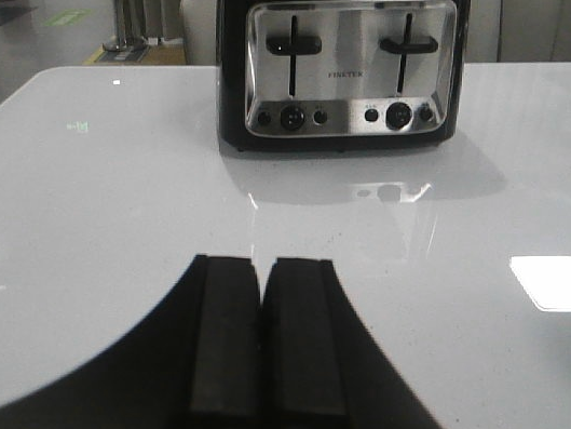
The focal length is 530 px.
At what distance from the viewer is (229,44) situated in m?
0.532

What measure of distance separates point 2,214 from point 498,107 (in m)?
0.632

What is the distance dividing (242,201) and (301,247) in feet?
0.308

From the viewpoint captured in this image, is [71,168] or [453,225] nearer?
[453,225]

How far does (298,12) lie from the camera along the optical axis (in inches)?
20.18

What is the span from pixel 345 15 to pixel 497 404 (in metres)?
0.373

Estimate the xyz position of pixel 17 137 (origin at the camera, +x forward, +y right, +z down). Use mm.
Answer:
(622, -321, -92)

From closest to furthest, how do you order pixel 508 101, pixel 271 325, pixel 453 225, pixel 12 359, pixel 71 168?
pixel 271 325 < pixel 12 359 < pixel 453 225 < pixel 71 168 < pixel 508 101

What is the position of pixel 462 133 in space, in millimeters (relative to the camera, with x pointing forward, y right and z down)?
(661, 219, -101)

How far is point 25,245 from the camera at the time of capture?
0.434 meters

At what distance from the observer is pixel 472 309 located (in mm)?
383

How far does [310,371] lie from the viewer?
81mm

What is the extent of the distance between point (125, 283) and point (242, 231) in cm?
10.9

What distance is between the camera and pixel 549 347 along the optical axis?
1.163 ft

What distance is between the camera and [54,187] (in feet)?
1.707

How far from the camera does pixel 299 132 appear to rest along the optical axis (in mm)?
565

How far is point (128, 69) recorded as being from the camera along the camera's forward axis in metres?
0.873

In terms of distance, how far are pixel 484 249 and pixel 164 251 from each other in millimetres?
261

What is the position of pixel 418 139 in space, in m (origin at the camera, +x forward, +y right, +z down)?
(0.588, 0.147, -0.083)

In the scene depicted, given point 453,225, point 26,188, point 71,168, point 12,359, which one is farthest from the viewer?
point 71,168

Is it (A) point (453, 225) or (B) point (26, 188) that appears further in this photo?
(B) point (26, 188)

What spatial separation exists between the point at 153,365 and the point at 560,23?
1.538m

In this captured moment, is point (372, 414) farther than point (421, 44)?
No
